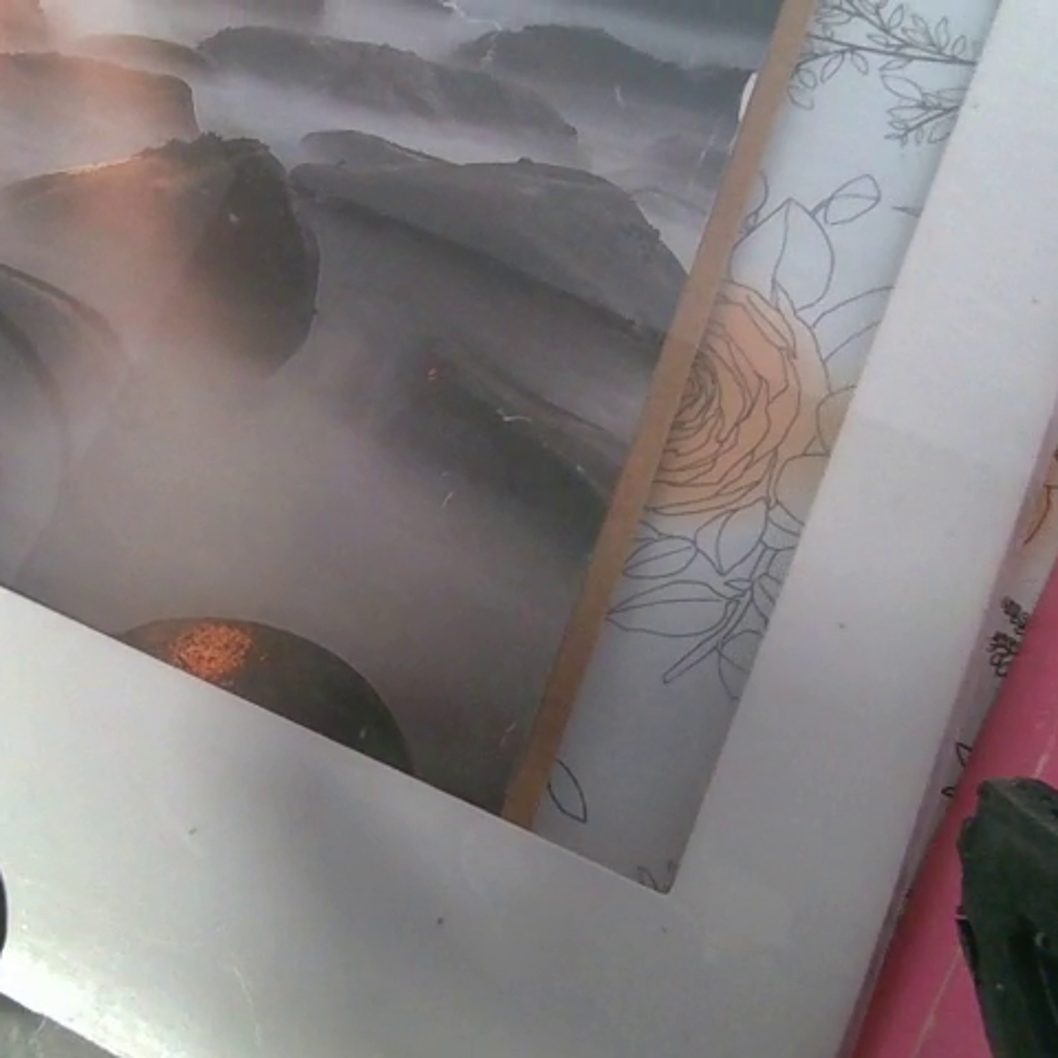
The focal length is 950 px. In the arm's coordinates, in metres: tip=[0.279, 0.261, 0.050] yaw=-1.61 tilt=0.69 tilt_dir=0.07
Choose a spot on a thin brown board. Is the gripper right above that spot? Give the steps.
Thin brown board: pixel (770, 98)
Where the gripper would land: (463, 849)
Offset right in the picture: about 0.049 m
Offset up in the picture: about 0.111 m
Picture right, in the arm's axes = (cos(yaw), sin(yaw)) = (cos(-1.61), sin(-1.61)) = (-0.039, -0.999)
Picture up, in the arm's axes = (-sin(yaw), cos(yaw)) = (0.999, -0.039)
Move = offset right * picture right + offset up * picture up = 0.049 * (-0.039, -0.999) + 0.111 * (0.999, -0.039) = (0.109, -0.053) m
Goal = tip + move = (0.279, 0.261) + (0.109, -0.053) = (0.388, 0.208) m
Distance to move = sqrt(0.109^2 + (-0.053)^2) = 0.121 m
Lined up (within 0.02 m)? 0.121 >= 0.02, so no
